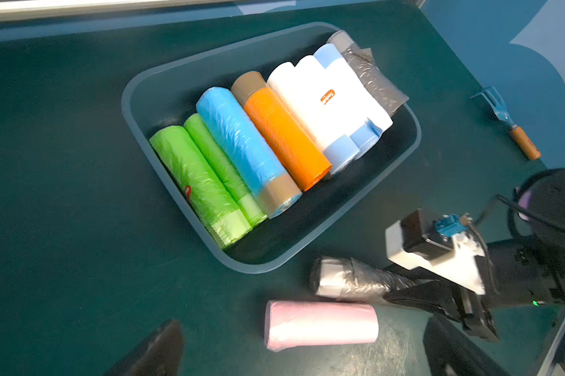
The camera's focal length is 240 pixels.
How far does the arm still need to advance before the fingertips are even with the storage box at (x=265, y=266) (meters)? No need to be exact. The fingertips would draw level with the storage box at (x=265, y=266) after a forward move of 0.11 meters.
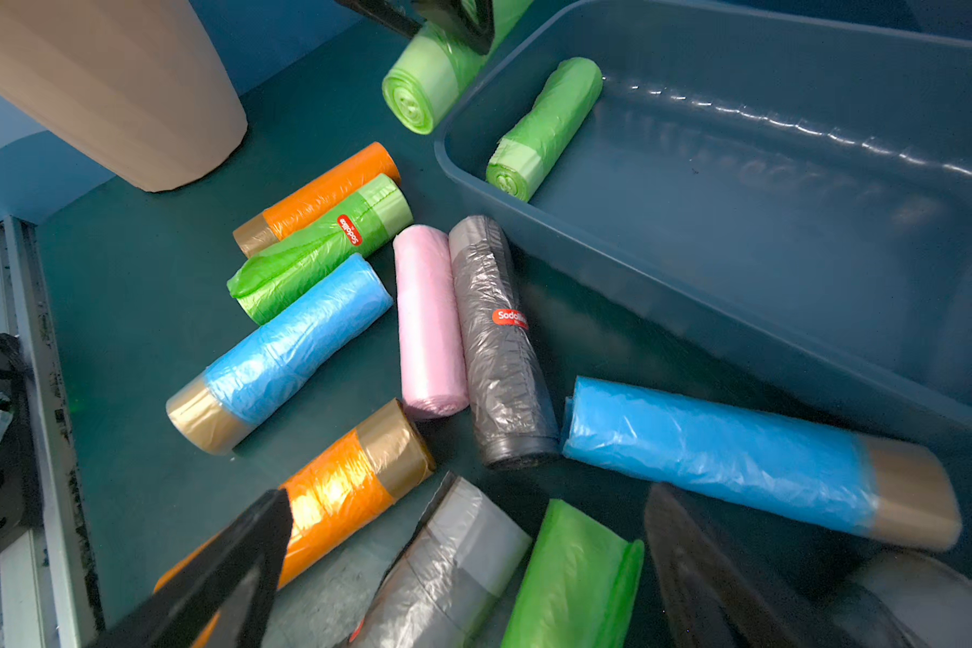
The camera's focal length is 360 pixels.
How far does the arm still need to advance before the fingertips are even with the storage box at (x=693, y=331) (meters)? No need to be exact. The fingertips would draw level with the storage box at (x=693, y=331) after a forward move of 0.12 meters.
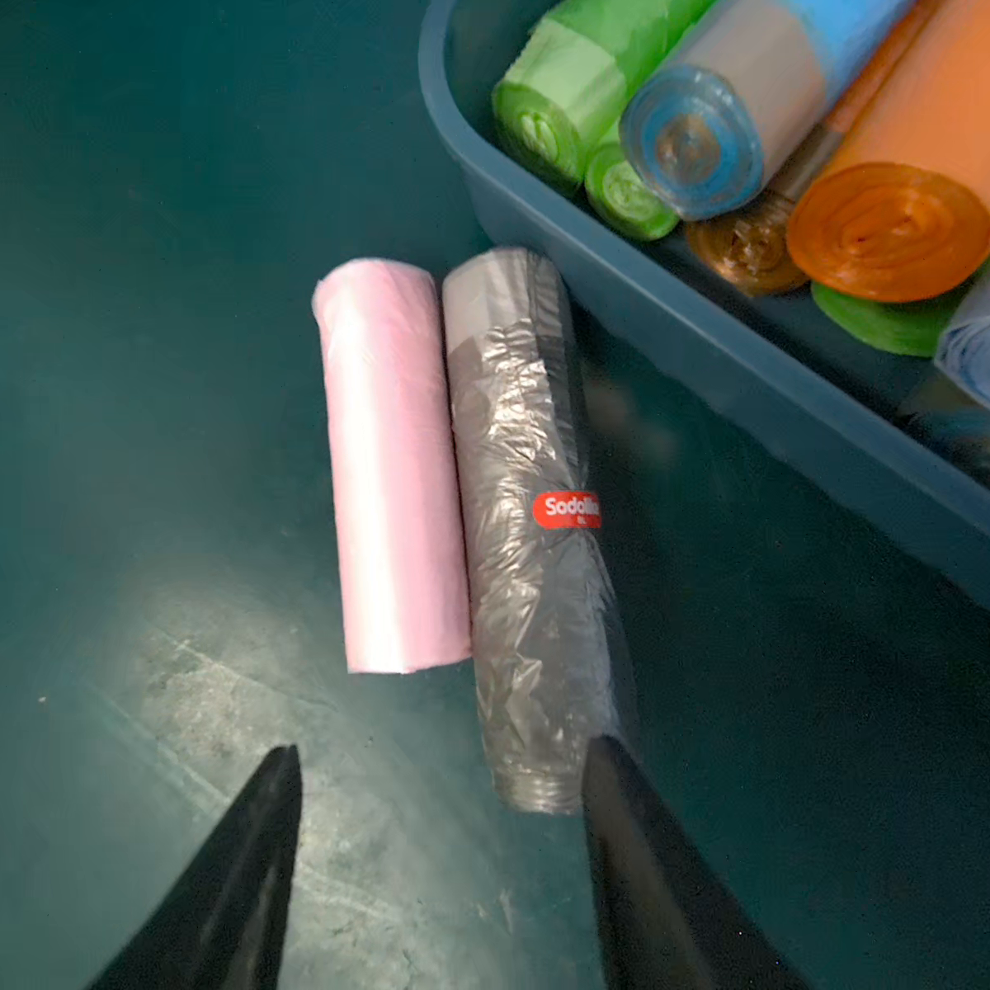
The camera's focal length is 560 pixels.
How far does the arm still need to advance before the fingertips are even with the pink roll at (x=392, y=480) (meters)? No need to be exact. The fingertips would draw level with the pink roll at (x=392, y=480) after a forward move of 0.10 meters.
